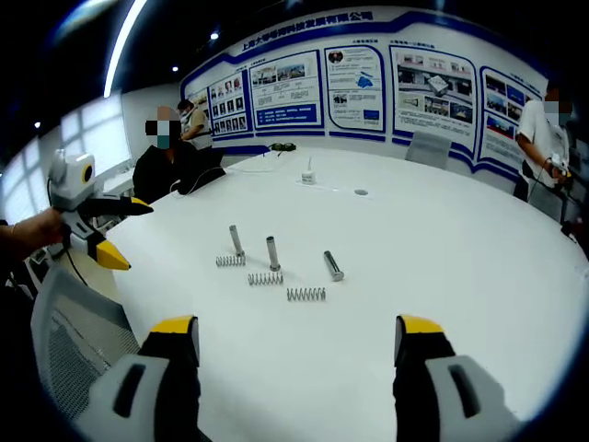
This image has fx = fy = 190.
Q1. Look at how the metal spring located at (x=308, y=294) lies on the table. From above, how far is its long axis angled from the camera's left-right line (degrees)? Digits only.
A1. 4

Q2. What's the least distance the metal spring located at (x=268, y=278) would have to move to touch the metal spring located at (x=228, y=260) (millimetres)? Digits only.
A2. 35

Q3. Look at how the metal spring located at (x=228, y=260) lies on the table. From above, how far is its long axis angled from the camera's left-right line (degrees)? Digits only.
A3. 1

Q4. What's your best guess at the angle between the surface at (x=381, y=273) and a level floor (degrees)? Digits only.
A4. 0

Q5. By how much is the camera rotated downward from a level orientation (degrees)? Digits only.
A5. 31

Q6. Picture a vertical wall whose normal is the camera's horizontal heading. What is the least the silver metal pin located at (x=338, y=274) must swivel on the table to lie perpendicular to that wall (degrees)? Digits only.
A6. 4

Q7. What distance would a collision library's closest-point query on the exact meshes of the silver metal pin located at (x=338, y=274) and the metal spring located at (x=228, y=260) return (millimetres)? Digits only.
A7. 132

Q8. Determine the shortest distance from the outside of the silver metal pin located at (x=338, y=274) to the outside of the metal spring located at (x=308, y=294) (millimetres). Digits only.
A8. 24

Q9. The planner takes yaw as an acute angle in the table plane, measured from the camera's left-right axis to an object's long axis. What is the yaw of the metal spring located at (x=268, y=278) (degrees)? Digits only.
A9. 1

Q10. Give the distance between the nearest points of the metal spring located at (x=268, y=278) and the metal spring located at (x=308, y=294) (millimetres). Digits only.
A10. 17

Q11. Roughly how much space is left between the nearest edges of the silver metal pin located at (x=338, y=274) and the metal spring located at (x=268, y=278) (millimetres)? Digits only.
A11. 71

